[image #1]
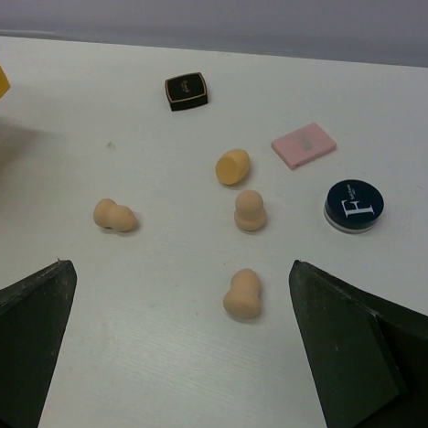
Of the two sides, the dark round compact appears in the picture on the right.
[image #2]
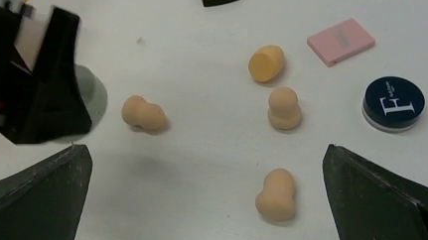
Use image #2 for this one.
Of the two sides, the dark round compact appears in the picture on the right.
